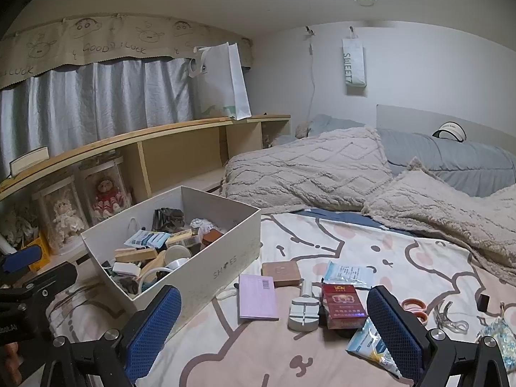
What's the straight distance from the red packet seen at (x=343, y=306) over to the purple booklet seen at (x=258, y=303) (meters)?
Straight line: 0.140 m.

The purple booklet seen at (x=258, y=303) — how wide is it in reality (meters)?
Around 0.063 m, I'd say.

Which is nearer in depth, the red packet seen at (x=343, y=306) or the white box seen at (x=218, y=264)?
The red packet, it seems.

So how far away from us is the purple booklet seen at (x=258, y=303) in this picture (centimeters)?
The camera is 35.3 cm from the purple booklet seen at (x=258, y=303).

